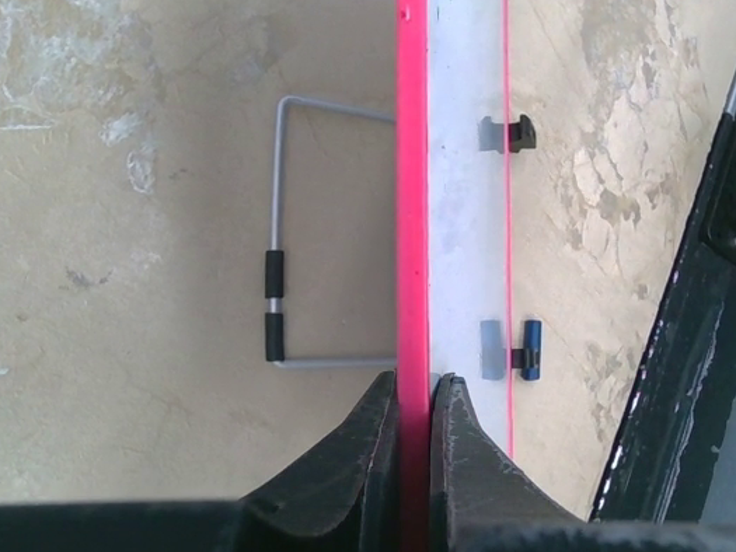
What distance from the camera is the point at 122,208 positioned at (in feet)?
1.05

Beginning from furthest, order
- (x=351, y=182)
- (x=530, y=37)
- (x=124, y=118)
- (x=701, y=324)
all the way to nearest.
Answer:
(x=701, y=324) > (x=530, y=37) > (x=351, y=182) > (x=124, y=118)

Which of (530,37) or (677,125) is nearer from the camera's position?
(530,37)

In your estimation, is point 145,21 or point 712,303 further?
point 712,303

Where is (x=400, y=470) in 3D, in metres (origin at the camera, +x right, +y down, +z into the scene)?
(0.006, 0.035, 0.108)

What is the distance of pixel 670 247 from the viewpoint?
0.48 metres

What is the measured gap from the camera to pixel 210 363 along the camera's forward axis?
33.0 cm

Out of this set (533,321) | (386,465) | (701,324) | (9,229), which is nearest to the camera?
(386,465)

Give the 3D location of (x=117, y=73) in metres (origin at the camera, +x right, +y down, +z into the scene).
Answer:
(-0.124, -0.101, 0.322)

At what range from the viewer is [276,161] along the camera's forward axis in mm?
349

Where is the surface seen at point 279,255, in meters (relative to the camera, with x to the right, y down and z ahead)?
(-0.047, -0.011, 0.345)

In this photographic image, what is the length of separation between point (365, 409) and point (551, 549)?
86mm

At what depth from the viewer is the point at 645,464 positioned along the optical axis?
1.460 feet

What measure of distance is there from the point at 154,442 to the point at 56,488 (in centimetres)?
4.5

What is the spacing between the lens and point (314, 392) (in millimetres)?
351

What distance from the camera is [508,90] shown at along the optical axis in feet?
1.34

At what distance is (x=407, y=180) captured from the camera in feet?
0.41

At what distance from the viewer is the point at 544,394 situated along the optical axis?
1.365 feet

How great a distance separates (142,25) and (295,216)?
12.2cm

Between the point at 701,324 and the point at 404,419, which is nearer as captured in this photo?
the point at 404,419

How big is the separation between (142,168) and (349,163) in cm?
11.3

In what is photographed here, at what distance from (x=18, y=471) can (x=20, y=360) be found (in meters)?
0.05

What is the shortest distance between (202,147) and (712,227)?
1.365 feet
